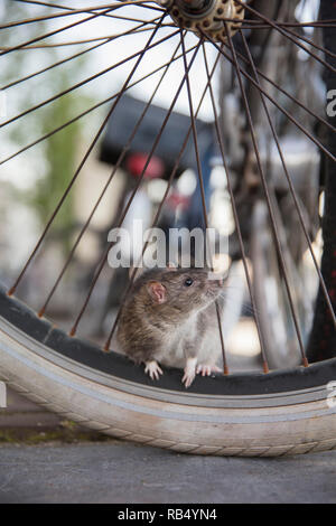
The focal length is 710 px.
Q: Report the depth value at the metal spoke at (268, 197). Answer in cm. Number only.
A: 52.3
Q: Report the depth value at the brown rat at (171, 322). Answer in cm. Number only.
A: 61.4
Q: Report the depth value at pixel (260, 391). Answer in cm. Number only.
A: 50.9
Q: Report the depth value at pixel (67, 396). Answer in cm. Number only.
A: 49.7
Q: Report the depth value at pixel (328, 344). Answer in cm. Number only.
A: 56.5
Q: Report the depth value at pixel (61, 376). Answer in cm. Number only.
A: 50.1
